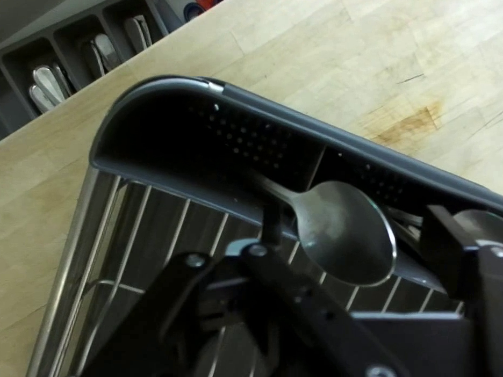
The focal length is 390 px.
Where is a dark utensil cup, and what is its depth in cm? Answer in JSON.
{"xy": [383, 157], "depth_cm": 20.2}
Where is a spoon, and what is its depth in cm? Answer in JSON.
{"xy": [344, 234], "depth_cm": 17.2}
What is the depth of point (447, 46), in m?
0.34
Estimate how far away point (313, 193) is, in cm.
19.1
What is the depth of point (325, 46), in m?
0.33
